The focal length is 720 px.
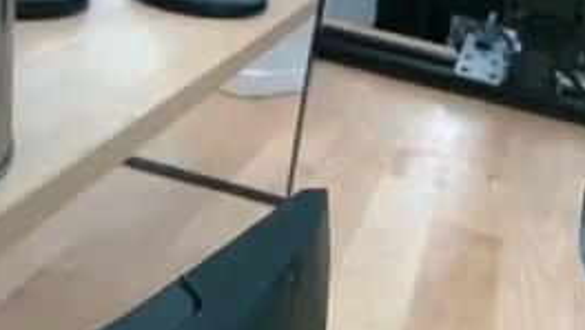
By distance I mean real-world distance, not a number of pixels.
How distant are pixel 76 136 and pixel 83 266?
210 mm

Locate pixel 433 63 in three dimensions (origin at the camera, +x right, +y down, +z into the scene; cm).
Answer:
(16.1, -11.6, 80.1)

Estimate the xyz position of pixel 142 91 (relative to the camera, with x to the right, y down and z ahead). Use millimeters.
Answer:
(-49, -25, 247)

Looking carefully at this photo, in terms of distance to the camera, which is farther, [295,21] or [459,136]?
[459,136]

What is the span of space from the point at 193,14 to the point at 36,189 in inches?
6.72

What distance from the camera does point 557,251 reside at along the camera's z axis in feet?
1.59

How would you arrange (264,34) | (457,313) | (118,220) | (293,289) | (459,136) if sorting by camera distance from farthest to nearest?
(459,136) > (118,220) > (457,313) > (264,34) > (293,289)

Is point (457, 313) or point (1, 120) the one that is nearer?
point (1, 120)

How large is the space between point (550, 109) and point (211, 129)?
0.37 meters

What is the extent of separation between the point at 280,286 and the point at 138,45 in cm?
22.5

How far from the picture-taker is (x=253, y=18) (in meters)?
0.35

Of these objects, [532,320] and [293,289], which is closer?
[293,289]

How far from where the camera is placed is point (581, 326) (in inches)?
16.17

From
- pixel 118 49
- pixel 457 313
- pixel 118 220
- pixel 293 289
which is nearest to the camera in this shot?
pixel 293 289

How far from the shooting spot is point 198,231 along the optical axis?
0.45 metres

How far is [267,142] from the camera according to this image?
574mm

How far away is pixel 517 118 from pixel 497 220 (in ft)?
0.77

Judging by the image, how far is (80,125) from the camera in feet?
0.71

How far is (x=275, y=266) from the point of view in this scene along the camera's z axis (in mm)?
80

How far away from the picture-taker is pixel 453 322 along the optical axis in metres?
0.40

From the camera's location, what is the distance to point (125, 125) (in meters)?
0.22

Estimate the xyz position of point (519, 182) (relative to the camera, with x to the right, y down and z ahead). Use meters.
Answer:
(0.187, 0.015, 0.577)

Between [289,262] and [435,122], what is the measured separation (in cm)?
60.3
